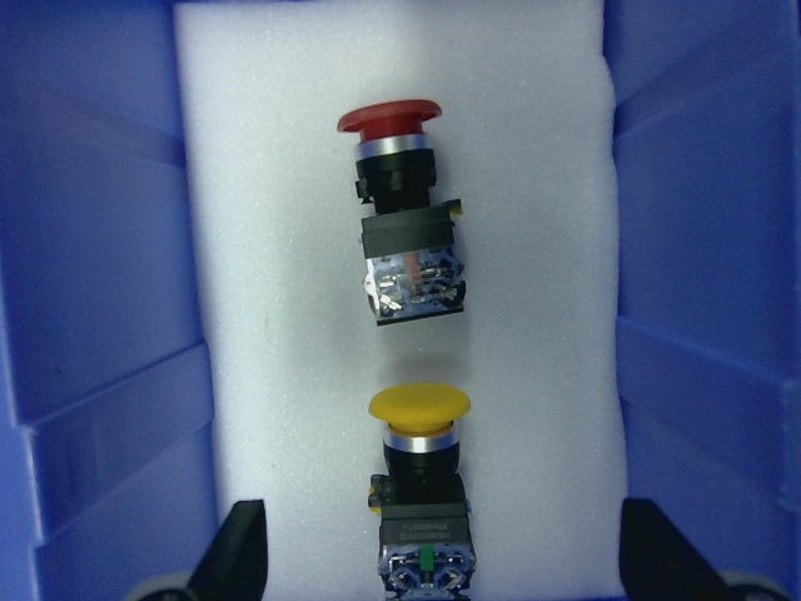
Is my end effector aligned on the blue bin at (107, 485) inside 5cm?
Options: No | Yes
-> No
